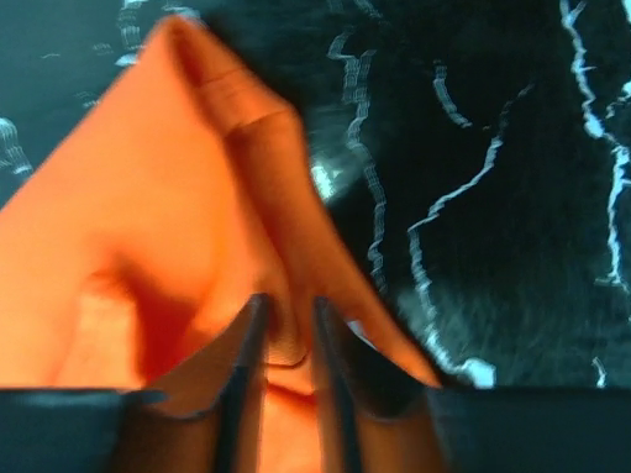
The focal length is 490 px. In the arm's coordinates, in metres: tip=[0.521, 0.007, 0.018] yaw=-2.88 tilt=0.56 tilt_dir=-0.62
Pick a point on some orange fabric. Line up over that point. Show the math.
Orange fabric: at (178, 206)
Going straight down, the gripper lands at: (288, 305)
Error right in the picture ≈ -0.036 m
Error up in the picture ≈ 0.028 m
Picture right, in the arm's axes = (cos(yaw), sin(yaw)) = (cos(-2.88), sin(-2.88)) = (-0.966, -0.259)
Picture up, in the arm's axes = (-sin(yaw), cos(yaw)) = (0.259, -0.966)
Move = error right · picture right + error up · picture up = -0.036 · (-0.966, -0.259) + 0.028 · (0.259, -0.966) = (0.042, -0.018) m
Target = tip + move = (0.521, 0.007) + (0.042, -0.018) = (0.563, -0.011) m
Distance to move = √(0.042² + (-0.018)²) = 0.046 m
Lined up to begin with (within 0.02 m)? 0.046 ≥ 0.02, so no
